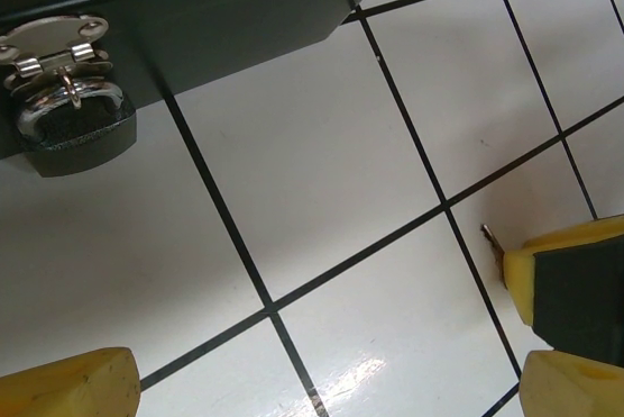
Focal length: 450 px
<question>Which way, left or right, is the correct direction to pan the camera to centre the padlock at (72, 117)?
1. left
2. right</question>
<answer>1.</answer>
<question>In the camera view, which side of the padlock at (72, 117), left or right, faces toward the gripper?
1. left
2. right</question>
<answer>2.</answer>
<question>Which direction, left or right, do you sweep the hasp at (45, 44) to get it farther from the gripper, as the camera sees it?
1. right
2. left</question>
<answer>2.</answer>
